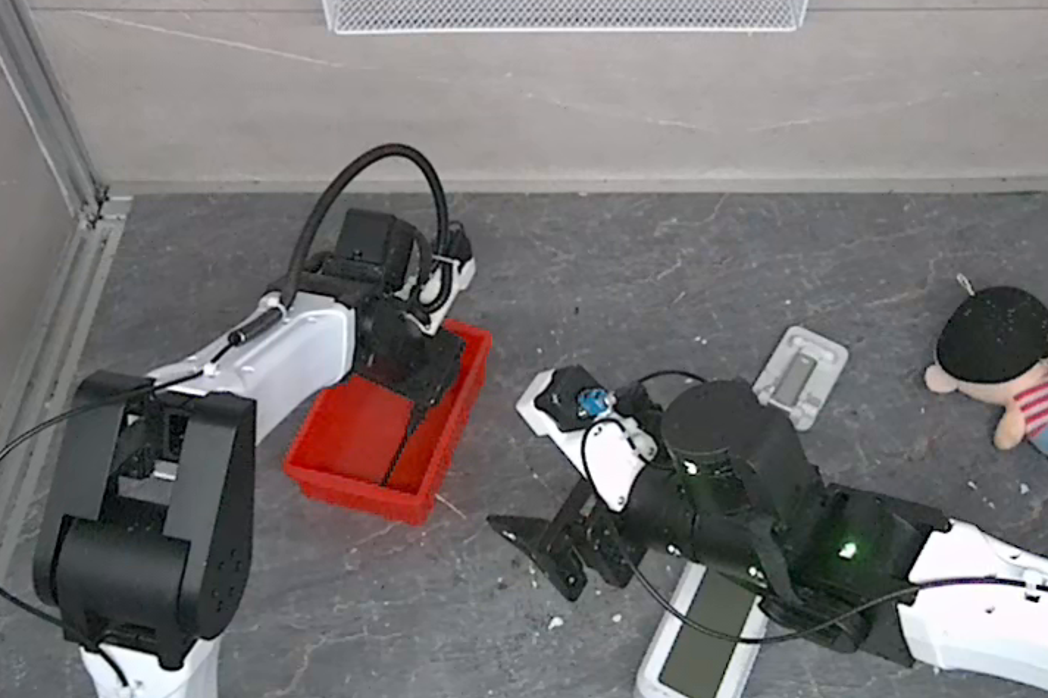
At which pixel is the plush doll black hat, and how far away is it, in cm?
(997, 329), 100.0 cm
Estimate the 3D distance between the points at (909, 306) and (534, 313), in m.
0.397
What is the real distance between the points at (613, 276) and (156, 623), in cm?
70.0
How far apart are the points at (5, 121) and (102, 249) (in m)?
0.173
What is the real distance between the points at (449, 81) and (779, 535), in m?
0.719
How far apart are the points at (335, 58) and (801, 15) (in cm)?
48.9
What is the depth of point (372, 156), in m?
0.822
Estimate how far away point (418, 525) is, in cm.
96.2
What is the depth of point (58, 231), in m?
1.258
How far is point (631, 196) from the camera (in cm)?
123.4
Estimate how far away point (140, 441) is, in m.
0.584
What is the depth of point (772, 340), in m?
1.088
